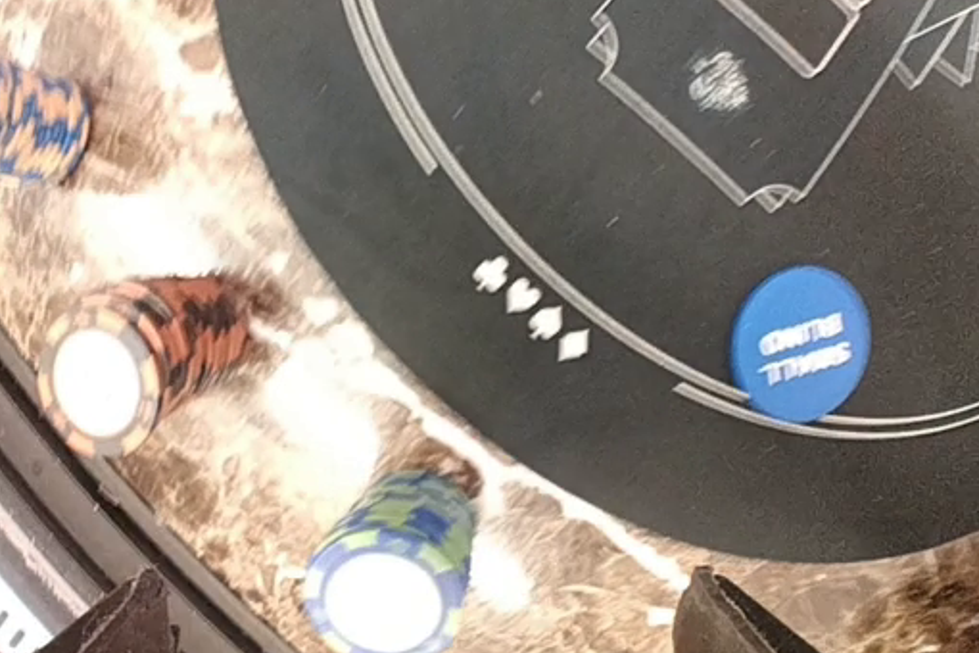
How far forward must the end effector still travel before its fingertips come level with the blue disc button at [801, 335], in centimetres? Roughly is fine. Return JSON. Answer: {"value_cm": 9}
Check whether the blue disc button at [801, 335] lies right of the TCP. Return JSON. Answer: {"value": true}
